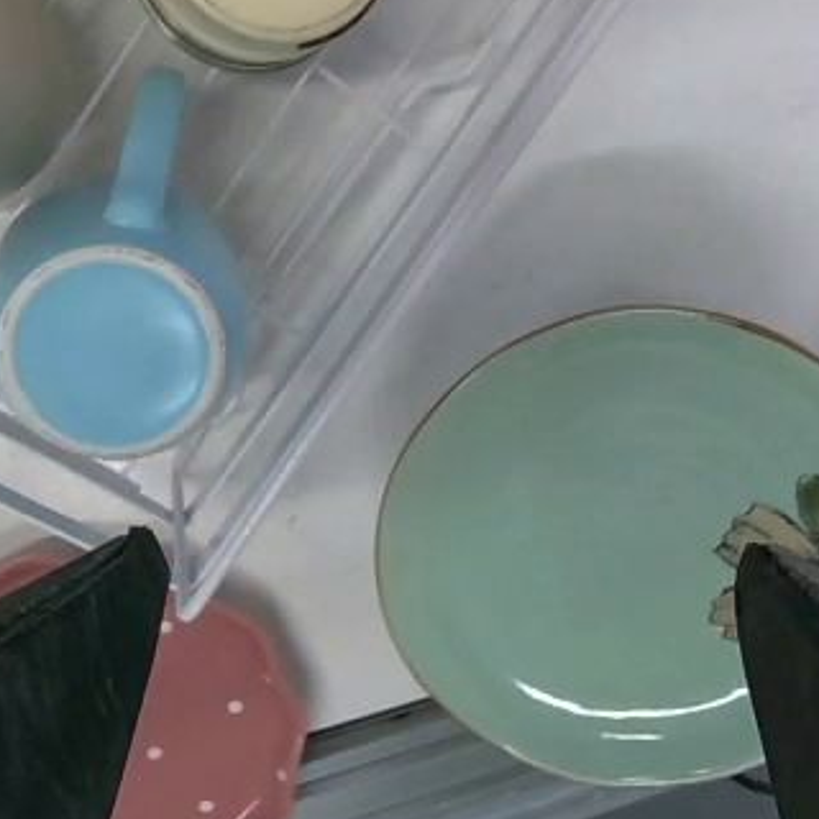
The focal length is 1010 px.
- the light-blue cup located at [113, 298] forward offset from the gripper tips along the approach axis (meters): 0.110
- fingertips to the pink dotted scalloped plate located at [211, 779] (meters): 0.363
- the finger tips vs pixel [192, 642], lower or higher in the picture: higher
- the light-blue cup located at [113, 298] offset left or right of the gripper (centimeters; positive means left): 9.2
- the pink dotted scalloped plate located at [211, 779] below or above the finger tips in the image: below
